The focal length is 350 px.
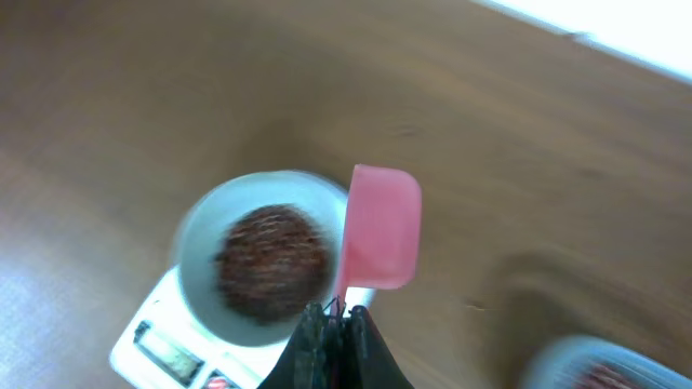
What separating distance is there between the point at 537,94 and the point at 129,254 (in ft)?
1.459

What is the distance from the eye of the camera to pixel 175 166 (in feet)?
1.170

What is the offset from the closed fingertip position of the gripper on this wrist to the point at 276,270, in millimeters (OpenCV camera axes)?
(-51, 24, 176)

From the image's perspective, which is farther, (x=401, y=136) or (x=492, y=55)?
(x=492, y=55)

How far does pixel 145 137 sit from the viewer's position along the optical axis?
0.368 m

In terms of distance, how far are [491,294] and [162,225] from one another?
0.313 metres

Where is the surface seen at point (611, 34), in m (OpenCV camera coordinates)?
(0.290, -0.173, 0.375)

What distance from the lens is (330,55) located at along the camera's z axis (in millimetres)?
395

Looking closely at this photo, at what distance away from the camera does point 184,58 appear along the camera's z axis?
1.308 ft

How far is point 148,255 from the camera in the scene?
12.94 inches

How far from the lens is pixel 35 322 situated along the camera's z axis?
0.313m

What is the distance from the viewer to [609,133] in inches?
14.06

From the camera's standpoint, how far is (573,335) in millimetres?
298

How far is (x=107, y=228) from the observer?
338mm

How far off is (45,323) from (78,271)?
0.162 ft

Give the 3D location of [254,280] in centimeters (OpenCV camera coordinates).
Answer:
(-6.8, 6.6, 26.9)

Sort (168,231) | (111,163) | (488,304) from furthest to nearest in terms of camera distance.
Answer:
(111,163) → (168,231) → (488,304)

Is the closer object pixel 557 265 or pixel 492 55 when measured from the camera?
pixel 557 265

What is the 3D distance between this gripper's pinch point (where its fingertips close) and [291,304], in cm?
18.0

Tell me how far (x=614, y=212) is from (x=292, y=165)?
1.031 feet

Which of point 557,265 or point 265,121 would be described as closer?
point 557,265

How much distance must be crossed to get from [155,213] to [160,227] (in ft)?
0.053

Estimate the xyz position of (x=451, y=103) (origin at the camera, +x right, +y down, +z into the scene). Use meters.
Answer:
(0.115, -0.096, 0.372)

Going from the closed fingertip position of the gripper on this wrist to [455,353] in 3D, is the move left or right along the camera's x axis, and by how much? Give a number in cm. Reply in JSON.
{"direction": "right", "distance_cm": 9.6}

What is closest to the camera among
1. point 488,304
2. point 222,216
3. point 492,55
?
point 222,216

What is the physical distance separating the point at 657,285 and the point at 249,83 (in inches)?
17.35

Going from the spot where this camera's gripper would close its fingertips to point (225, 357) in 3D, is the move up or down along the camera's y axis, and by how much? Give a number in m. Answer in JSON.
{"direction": "down", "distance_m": 0.096}
